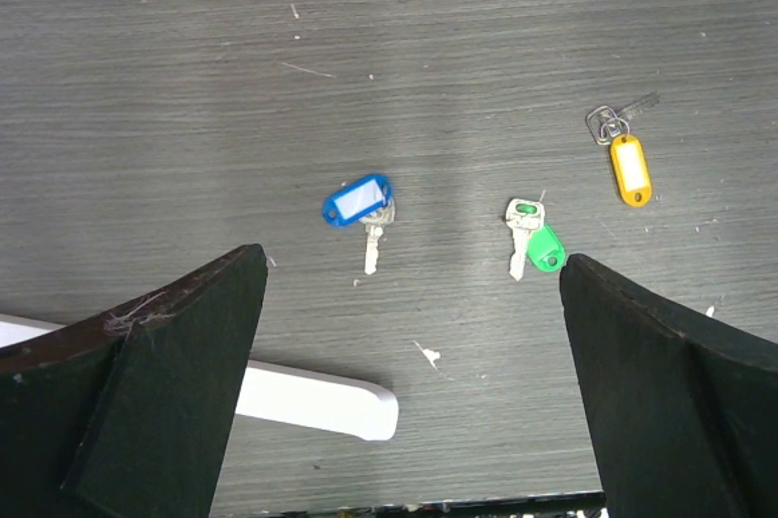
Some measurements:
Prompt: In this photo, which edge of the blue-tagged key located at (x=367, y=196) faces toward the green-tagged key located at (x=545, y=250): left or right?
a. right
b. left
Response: a.

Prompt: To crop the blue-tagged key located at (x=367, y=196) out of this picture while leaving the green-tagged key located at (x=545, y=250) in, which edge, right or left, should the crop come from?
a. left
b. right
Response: a.

